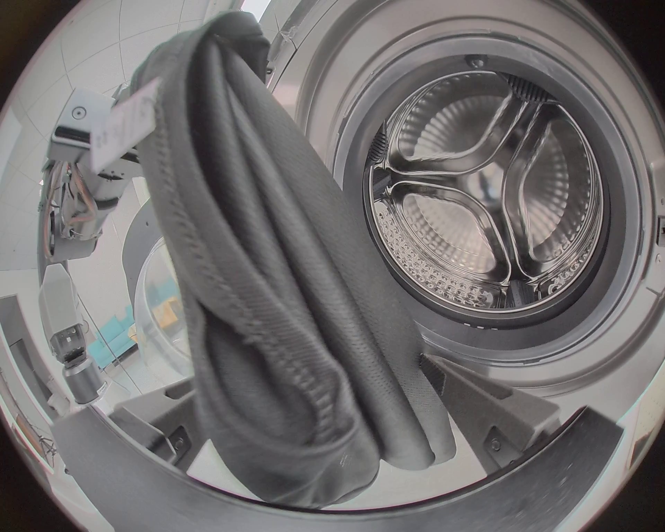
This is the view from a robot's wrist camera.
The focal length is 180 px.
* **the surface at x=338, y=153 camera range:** 18.1 centimetres
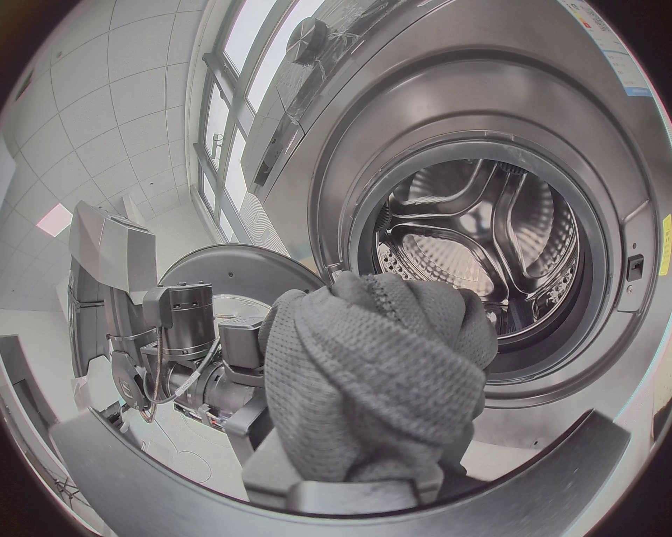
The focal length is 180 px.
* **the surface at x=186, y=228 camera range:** 279.9 centimetres
